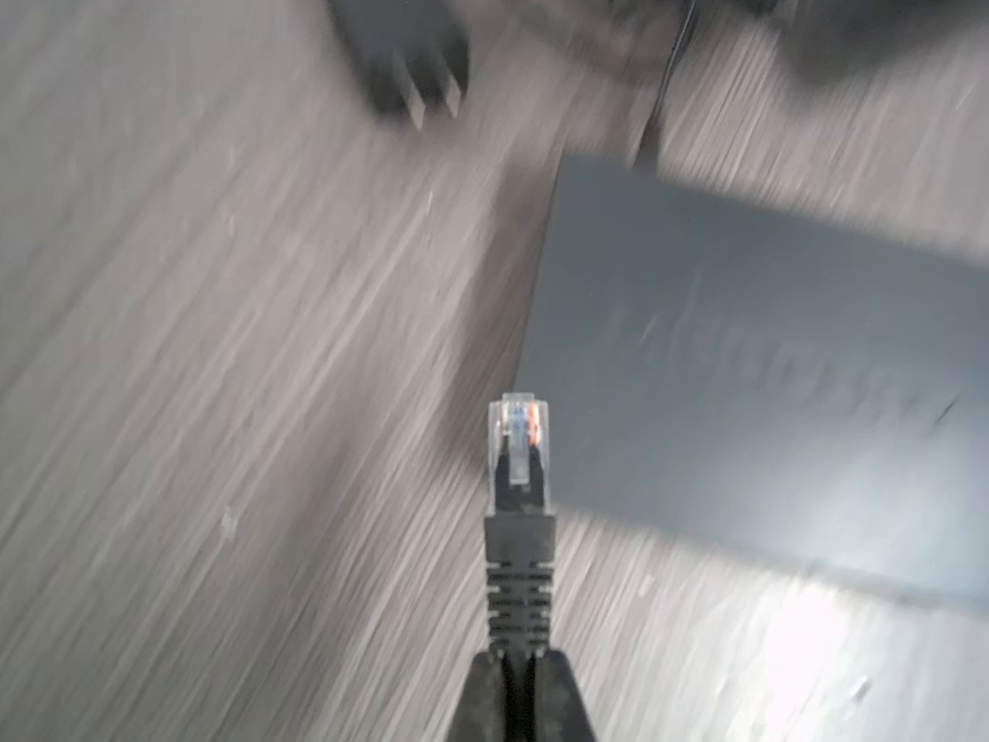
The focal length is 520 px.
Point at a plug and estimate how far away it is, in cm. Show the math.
Position in the image: (402, 33)
Opposite edges: (346, 46), (445, 3)
Span in the image = √((445 − 346)² + (46 − 3)²) = 108 px
Physical span ≈ 3.5 cm
Distance from the camera = focal length × physical span ÷ span in the image = 520 × 3.5 ÷ 108 = 16.9 cm
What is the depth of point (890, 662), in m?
0.161
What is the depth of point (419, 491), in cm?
15.8
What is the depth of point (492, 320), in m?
0.173
